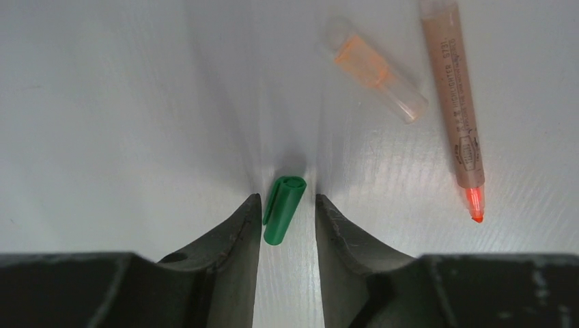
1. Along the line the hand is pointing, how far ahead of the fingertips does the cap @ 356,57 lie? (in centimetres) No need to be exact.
2 centimeters.
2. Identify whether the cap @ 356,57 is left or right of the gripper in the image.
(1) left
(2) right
2
